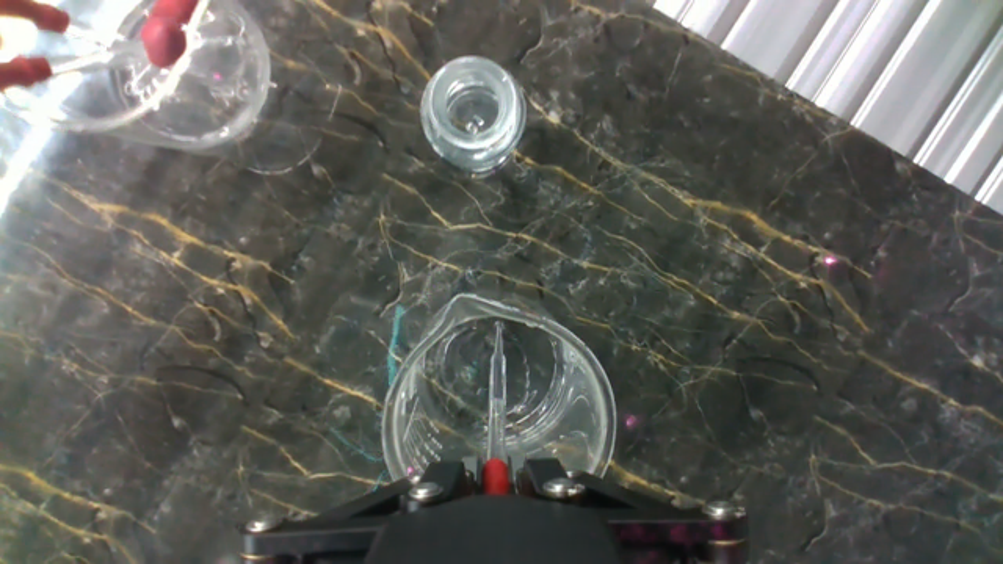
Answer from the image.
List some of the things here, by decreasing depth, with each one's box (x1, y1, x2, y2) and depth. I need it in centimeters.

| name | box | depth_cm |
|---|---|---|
| clear glass beaker | [382, 295, 616, 479] | 36.7 |
| white corrugated panel | [655, 0, 1003, 210] | 36.5 |
| small clear glass bottle | [420, 56, 527, 174] | 34.8 |
| clear glass beaker | [0, 0, 271, 152] | 34.6 |

